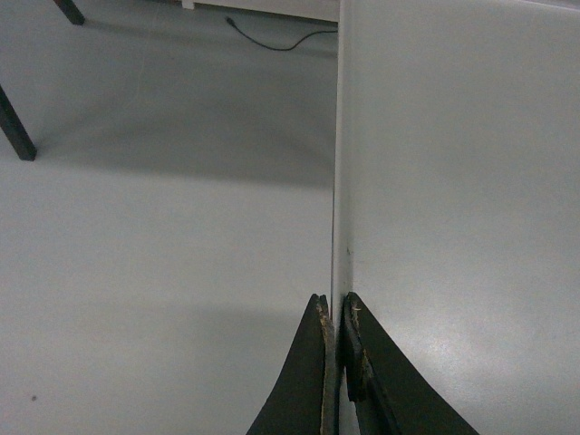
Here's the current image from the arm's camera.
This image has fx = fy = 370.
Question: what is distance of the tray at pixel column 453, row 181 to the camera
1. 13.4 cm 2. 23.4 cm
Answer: 1.

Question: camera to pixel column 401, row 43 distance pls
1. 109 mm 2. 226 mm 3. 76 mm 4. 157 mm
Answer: 4.

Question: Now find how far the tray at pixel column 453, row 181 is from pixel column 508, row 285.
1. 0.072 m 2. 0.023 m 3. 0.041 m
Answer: 3.

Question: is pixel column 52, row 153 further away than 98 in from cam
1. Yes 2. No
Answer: 2.

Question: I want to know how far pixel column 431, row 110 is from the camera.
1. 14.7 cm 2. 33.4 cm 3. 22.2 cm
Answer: 1.

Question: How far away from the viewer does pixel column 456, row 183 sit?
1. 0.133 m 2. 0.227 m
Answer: 1.

